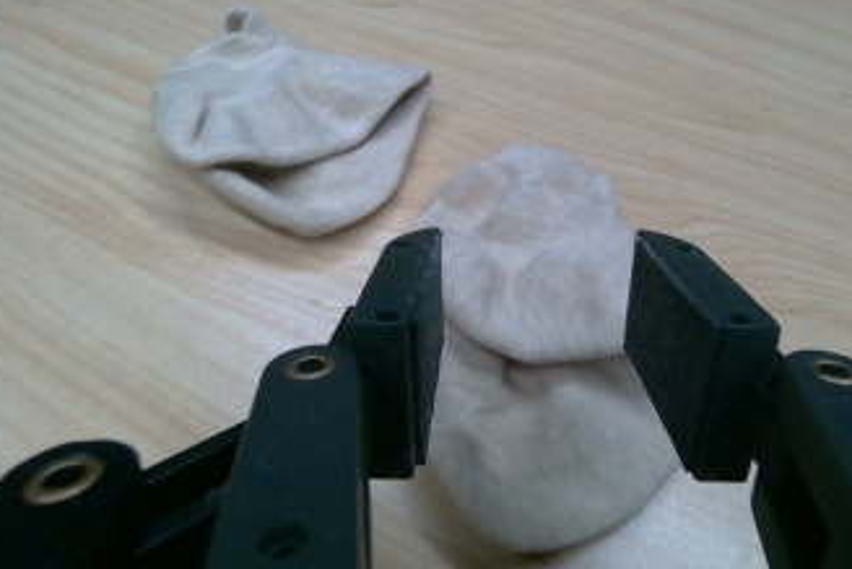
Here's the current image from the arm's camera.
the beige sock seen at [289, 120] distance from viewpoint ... 18.2 cm
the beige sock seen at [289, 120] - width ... 8.1 cm
